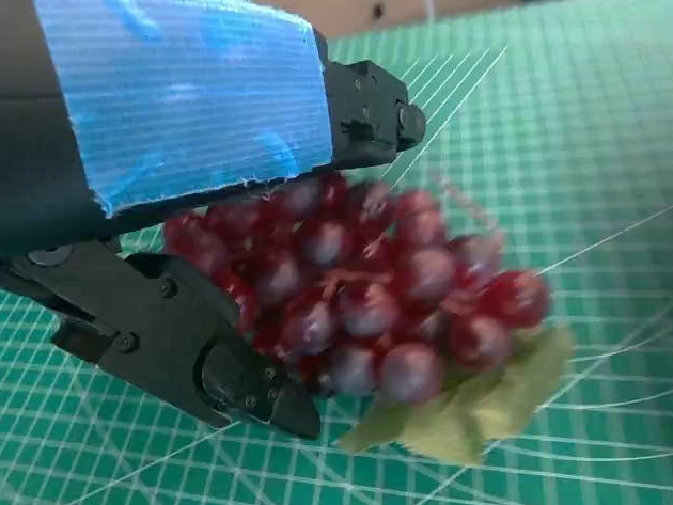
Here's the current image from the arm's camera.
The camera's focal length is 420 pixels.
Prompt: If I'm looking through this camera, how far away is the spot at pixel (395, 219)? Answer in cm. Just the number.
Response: 12.1

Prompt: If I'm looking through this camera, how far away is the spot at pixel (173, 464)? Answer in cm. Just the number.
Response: 14.3

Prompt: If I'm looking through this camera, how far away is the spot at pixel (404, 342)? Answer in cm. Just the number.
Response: 10.6

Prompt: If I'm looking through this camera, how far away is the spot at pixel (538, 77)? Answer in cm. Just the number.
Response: 22.9

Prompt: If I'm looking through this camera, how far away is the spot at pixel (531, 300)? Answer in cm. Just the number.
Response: 10.1

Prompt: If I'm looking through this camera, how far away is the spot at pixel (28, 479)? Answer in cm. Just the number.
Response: 15.3

